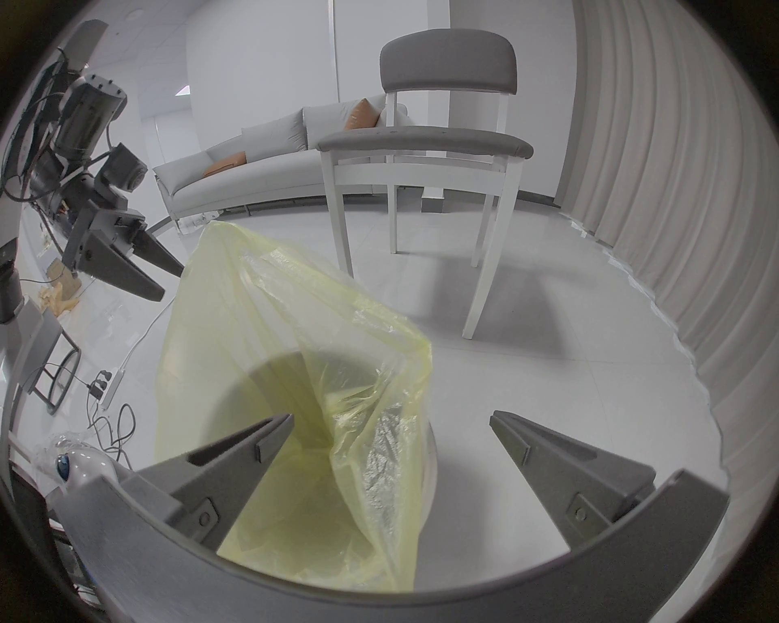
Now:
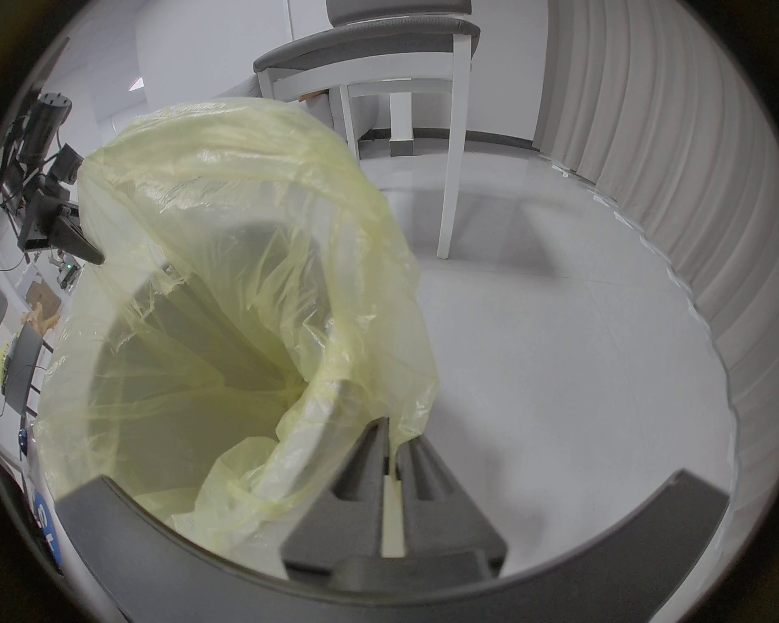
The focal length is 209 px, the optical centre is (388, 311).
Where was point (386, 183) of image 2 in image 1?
[417, 245]
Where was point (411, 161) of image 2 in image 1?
[439, 219]
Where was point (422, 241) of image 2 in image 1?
[449, 318]
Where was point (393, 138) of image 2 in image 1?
[425, 195]
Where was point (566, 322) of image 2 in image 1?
[566, 404]
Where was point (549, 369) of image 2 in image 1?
hidden
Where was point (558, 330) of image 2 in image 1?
[559, 411]
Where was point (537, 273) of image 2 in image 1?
[547, 356]
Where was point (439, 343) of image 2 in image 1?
[458, 420]
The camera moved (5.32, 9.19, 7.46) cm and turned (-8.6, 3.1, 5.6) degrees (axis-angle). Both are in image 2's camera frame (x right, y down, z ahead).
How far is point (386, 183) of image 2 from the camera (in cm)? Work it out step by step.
In image 1: (417, 245)
Lens distortion: too large to triangulate
Estimated depth ≈ 78.0 cm
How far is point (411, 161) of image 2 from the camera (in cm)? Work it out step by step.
In image 1: (439, 219)
Lens distortion: too large to triangulate
Estimated depth ≈ 98.1 cm
